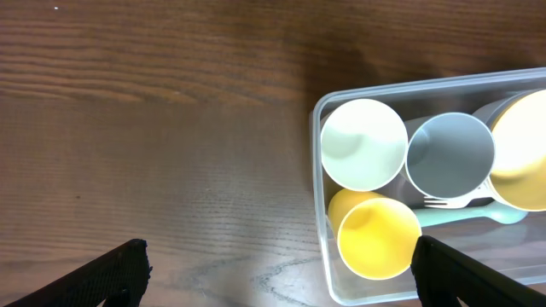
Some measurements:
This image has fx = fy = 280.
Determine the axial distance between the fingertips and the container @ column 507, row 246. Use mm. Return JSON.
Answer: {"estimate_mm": 192}
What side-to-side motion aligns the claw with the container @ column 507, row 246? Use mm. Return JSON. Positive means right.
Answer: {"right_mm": 297}
